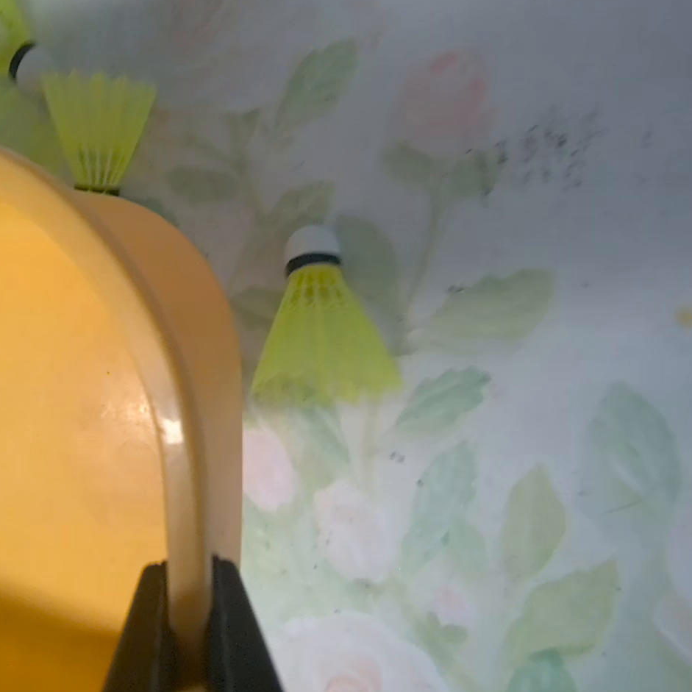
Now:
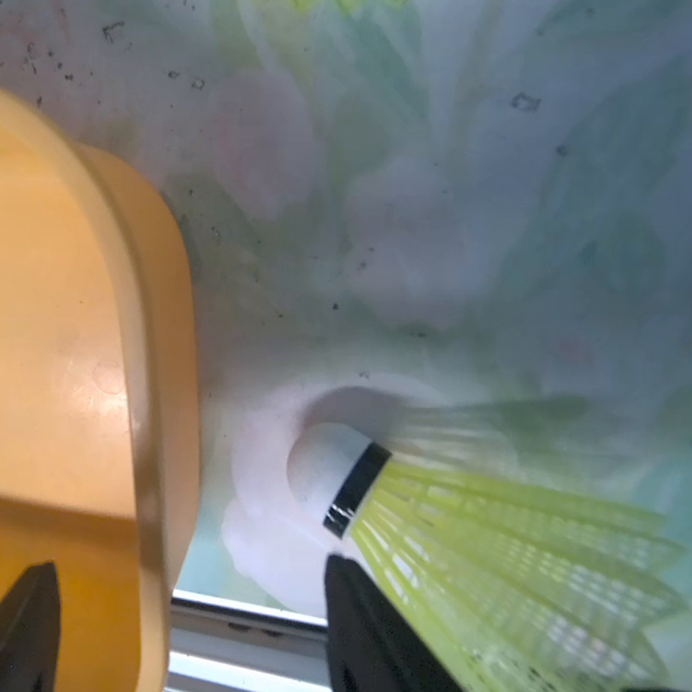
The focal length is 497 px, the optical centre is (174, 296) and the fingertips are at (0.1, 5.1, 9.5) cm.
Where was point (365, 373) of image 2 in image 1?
[338, 611]
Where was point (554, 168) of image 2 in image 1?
[418, 492]
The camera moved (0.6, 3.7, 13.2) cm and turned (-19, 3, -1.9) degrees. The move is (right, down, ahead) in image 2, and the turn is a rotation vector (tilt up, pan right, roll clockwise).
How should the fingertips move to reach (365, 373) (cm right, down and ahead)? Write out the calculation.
In image 1: (338, 611)
Lens distortion: small
Without the rotation = (338, 611) rotated by (19, -3, 1.9) degrees = (283, 415)
Shift in x = 283 - 365 = -82 px
Pixels from centre = 283 - 174 = 109 px
Depth = (focal length · move right - pixels from centre · move ahead) / shift = (497 · 0.6 - 109 · 13.2) / (-82) = (298.2 - 1438.8) / (-82) = -1140.6 / (-82) = 13.9 cm
Right of the camera ≈ 5.3 cm
Down from the camera ≈ 2.0 cm
From the fingertips = (right, down, depth) - fingertips = (5.3, 2.0, 13.9) - (0.1, 5.1, 9.5) = (5.2, -3.1, 4.4) cm
Would closing now pinch that exact spot? no
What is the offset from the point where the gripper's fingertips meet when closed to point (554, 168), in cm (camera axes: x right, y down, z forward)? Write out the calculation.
In image 1: (418, 492)
Lens distortion: small
Without the rotation = (418, 492) rotated by (19, -3, 1.9) degrees = (367, 322)
Shift in x = 367 - 554 = -187 px
Pixels from centre = 367 - 174 = 193 px
Depth = (focal length · move right - pixels from centre · move ahead) / shift = (497 · 0.6 - 193 · 13.2) / (-187) = (298.2 - 2547.6) / (-187) = -2249.4 / (-187) = 12.0 cm
Right of the camera ≈ 9.2 cm
Down from the camera ≈ -2.9 cm
From the fingertips = (right, down, depth) - fingertips = (9.2, -2.9, 12.0) - (0.1, 5.1, 9.5) = (9.1, -8.0, 2.5) cm
Would closing now pinch that exact spot? no
